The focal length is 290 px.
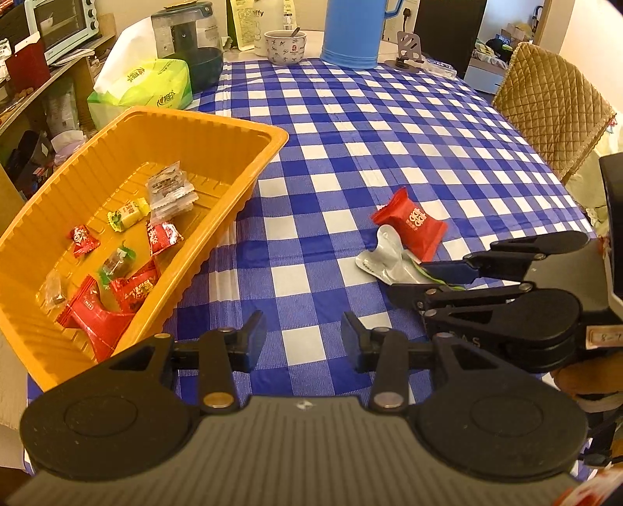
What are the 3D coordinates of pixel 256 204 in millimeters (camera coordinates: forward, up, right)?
(278, 41, -46)

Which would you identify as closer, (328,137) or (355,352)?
(355,352)

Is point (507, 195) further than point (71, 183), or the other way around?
point (507, 195)

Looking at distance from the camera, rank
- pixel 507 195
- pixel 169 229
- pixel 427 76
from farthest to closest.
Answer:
pixel 427 76 > pixel 507 195 > pixel 169 229

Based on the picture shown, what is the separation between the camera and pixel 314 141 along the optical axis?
34.7 cm

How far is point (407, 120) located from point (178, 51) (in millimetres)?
377

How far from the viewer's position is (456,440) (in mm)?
42

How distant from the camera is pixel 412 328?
8.39 inches

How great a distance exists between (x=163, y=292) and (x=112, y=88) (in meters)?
0.325

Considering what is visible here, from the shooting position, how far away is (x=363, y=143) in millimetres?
350

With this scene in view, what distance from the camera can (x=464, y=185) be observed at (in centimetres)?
32.4

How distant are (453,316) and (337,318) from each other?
0.318 feet

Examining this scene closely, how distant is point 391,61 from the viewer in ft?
1.939

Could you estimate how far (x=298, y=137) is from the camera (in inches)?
13.76

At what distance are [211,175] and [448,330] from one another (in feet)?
0.861

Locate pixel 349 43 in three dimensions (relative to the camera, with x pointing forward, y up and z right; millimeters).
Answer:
(494, 425, 94)

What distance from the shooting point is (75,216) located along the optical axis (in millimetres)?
237
